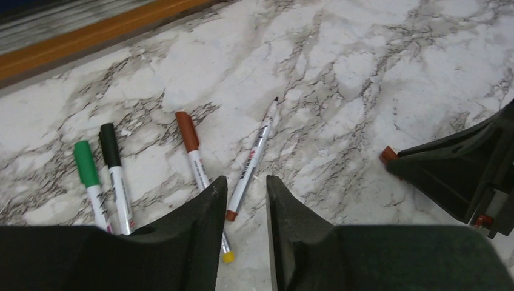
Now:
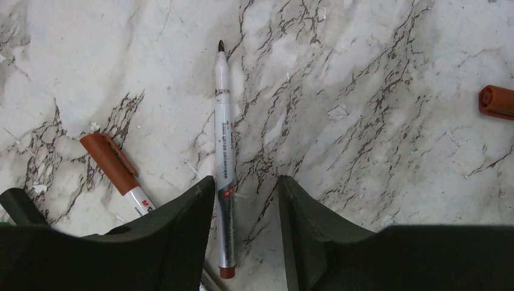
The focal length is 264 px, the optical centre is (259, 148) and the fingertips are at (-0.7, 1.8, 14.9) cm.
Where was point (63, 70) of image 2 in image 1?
[177, 77]
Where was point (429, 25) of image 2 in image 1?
[371, 129]
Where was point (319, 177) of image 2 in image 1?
[306, 183]
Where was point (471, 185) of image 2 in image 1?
[384, 213]
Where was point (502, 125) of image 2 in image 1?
[399, 184]
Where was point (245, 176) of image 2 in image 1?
[265, 169]
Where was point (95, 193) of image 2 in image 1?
[164, 147]
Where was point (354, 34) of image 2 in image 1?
[338, 120]
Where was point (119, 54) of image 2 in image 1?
[214, 82]
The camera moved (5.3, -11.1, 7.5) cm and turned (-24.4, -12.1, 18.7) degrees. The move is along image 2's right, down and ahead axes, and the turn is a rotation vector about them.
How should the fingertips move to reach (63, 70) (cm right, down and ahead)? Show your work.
In image 1: (177, 77)
Lens distortion: small
Without the rotation = (177, 77) rotated by (24.4, 12.1, -18.7) degrees = (183, -29)
Disparity in x = 183 - 63 = 120 px
Pixels from centre = 183 - 259 = -76 px
Depth = (focal length × move right - pixels from centre × move ahead) / disparity = (264 × 5.3 - (-76) × 7.5) / 120 = (1399.2 - (-570)) / 120 = 1969.2 / 120 = 16.4 cm
Right of the camera ≈ -12.4 cm
Down from the camera ≈ -4.9 cm
Offset = (right, down, depth) - fingertips = (-12.4, -4.9, 16.4) - (-0.7, 1.8, 14.9) = (-11.7, -6.7, 1.5) cm
Would closing now pinch that exact spot? no
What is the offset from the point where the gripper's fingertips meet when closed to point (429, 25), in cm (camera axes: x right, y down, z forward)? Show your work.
In image 1: (371, 129)
Lens distortion: small
Without the rotation = (371, 129) rotated by (24.4, 12.1, -18.7) degrees = (435, -67)
Disparity in y = -67 - 25 = -92 px
Pixels from centre = -67 - 148 = -215 px
Depth = (focal length × move down - pixels from centre × move ahead) / disparity = (264 × (-11.1) - (-215) × 7.5) / (-92) = (-2930.4 - (-1612.5)) / (-92) = -1317.9 / (-92) = 14.3 cm
Right of the camera ≈ 9.4 cm
Down from the camera ≈ -6.8 cm
Offset = (right, down, depth) - fingertips = (9.4, -6.8, 14.3) - (-0.7, 1.8, 14.9) = (10.1, -8.6, -0.6) cm
Would closing now pinch that exact spot? no
